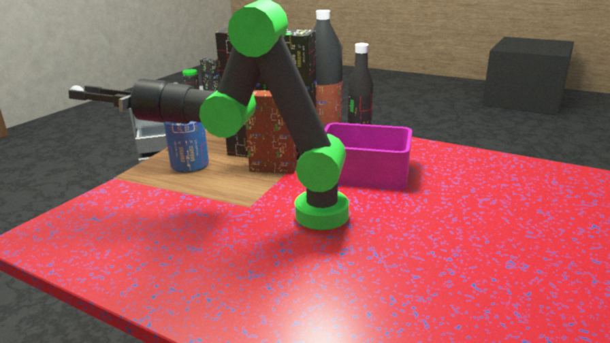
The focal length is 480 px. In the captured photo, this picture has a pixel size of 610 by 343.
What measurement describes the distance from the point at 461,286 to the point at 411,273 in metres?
0.073

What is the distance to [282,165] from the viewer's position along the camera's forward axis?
1038mm

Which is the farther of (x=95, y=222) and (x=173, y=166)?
(x=173, y=166)

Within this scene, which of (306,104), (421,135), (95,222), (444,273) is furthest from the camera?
(421,135)

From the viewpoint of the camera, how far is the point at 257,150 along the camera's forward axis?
1.031 meters

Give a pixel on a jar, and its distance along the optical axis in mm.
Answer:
[186,146], 1029 mm

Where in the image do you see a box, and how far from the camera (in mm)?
[269,138], 1015 mm

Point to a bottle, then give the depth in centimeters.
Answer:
(360, 89), 114.6 centimeters

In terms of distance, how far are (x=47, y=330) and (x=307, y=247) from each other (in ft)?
3.615

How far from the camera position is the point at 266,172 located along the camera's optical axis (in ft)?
3.451

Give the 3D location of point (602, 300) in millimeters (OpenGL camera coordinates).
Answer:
(408, -177, -665)

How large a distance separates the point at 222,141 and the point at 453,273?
2.269 feet

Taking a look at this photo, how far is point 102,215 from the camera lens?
902 mm

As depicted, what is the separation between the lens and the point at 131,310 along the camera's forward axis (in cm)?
66.7

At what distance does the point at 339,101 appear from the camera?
1.135 metres

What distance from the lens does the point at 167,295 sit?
2.279 ft

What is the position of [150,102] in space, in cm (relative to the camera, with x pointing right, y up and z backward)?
(-26.0, 11.7, -81.7)

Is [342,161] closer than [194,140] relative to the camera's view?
Yes

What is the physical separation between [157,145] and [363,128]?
123.8 cm

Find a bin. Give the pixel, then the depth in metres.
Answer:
[372, 160], 0.954 metres

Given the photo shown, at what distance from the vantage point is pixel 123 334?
1454mm
